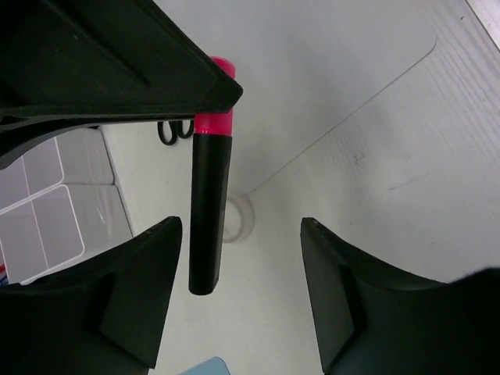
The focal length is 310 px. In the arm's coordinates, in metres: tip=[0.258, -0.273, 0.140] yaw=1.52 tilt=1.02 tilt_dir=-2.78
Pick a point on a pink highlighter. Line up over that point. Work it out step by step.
Pink highlighter: at (212, 138)
Where the gripper would land: (240, 224)
Gap right in the picture ≈ 0.006 m, ignoring height (the point only appears left of the landing spot because of the viewpoint)
Gap up in the picture ≈ 0.037 m
Picture right, in the arm's axes = (cos(yaw), sin(yaw)) = (cos(1.52), sin(1.52)) = (0.051, 0.999)
Picture up, in the arm's axes = (-sin(yaw), cos(yaw)) = (-0.999, 0.051)
Move = gap right · picture right + gap up · picture up = 0.006 · (0.051, 0.999) + 0.037 · (-0.999, 0.051) = (-0.037, 0.008) m
New position = tip + move = (0.258, -0.273) + (-0.037, 0.008) = (0.221, -0.265) m
Distance to move = √((-0.037)² + 0.008²) = 0.038 m
Already lined up (within 0.02 m)? 0.038 ≥ 0.02, so no
